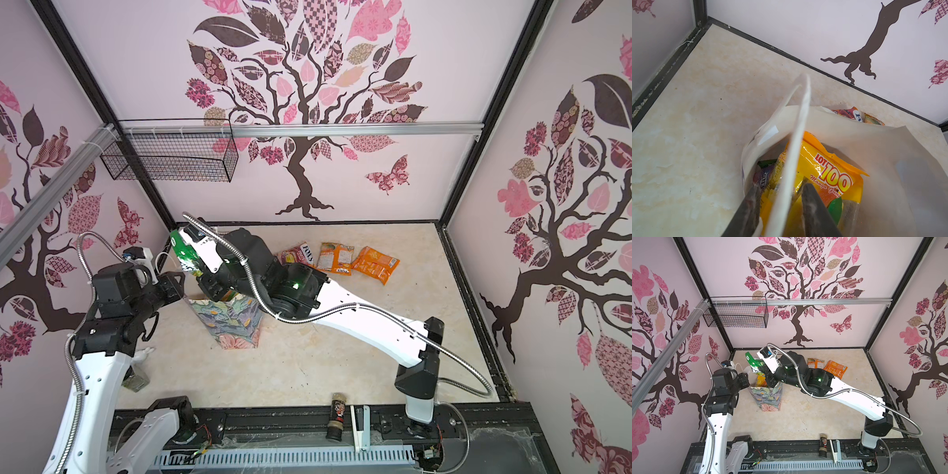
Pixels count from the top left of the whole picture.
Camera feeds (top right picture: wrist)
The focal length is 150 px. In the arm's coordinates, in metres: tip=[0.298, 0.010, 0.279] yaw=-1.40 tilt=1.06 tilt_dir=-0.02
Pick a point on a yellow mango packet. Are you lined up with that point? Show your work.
Yellow mango packet: at (825, 174)
Where the gripper would land if lowered straight down: (737, 206)
Offset right in the picture ~ 0.092 m
Offset up in the picture ~ 0.031 m
Picture right, in the arm's axes = (cos(yaw), sin(yaw)) = (cos(-1.40), sin(-1.40)) = (0.170, -0.985)
Picture up, in the arm's axes = (-sin(yaw), cos(yaw)) = (0.985, 0.170)
Move = offset right * picture right + offset up * picture up = 0.092 * (0.170, -0.985) + 0.031 * (0.985, 0.170) = (0.046, -0.085) m
Target = tip + move = (0.298, 0.010) + (0.046, -0.085) = (0.344, -0.075) m
Distance to move = sqrt(0.046**2 + (-0.085)**2) = 0.097 m
Lined up (within 0.02 m)? 0.097 >= 0.02, so no
